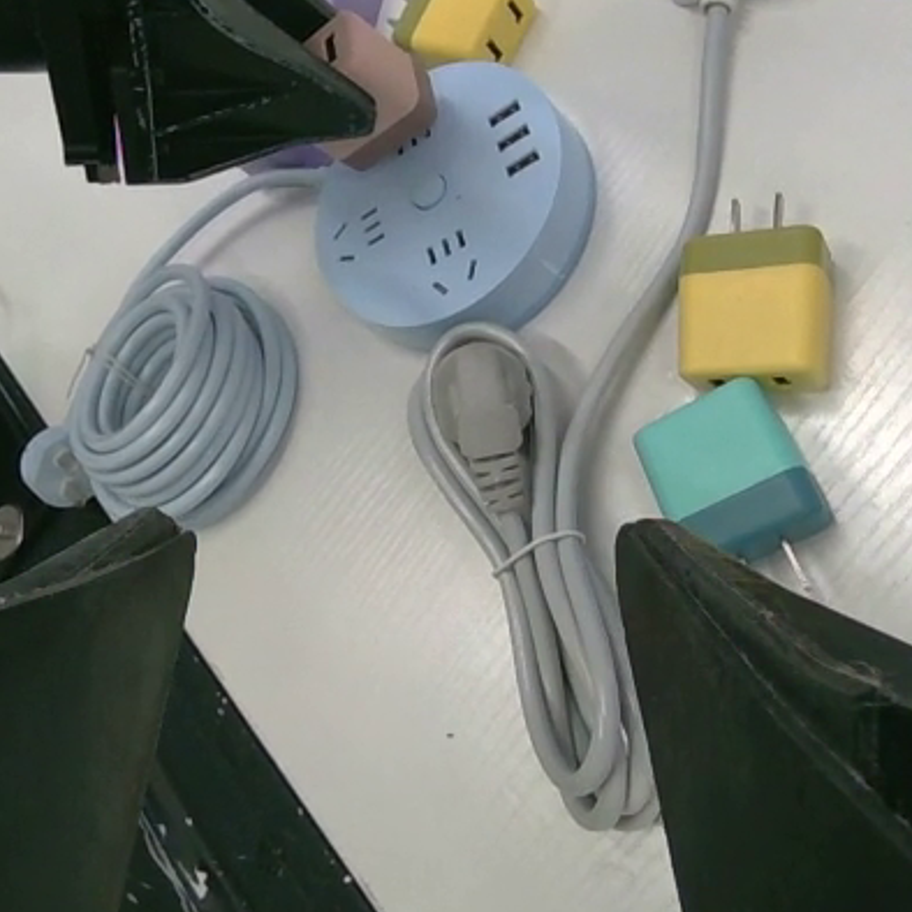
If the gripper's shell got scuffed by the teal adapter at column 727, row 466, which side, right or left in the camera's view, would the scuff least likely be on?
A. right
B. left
B
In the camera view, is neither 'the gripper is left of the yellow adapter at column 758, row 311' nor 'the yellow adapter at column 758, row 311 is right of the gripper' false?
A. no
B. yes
B
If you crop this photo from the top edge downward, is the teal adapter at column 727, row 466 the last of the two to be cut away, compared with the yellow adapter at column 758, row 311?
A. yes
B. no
A
